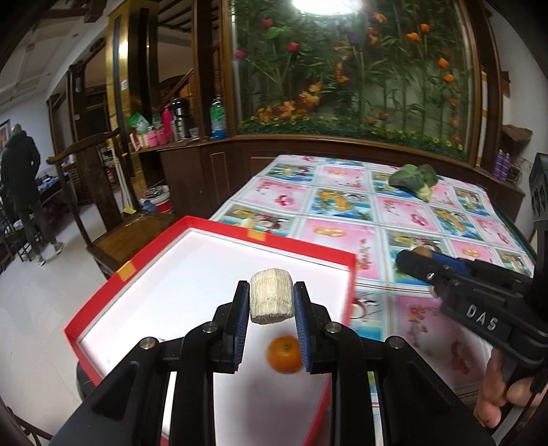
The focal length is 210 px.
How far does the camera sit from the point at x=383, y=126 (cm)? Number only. 110.5
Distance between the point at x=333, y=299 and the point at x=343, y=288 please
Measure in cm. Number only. 2.2
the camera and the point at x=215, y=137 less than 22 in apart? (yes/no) No
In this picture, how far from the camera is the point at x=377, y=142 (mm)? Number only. 1118
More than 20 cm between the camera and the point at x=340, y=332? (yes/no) No
